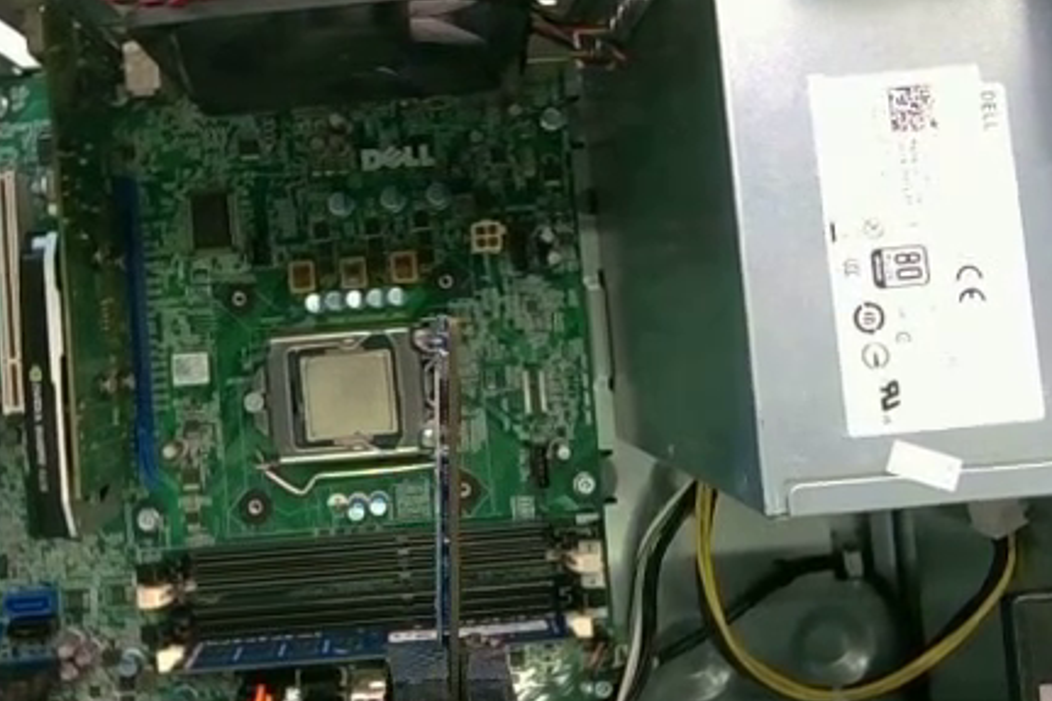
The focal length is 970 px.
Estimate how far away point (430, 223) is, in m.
0.351
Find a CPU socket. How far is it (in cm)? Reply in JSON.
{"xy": [347, 401], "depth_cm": 34.3}
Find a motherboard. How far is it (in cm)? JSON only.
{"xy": [179, 304], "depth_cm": 35.2}
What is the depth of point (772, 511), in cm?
20.6
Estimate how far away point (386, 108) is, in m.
0.353
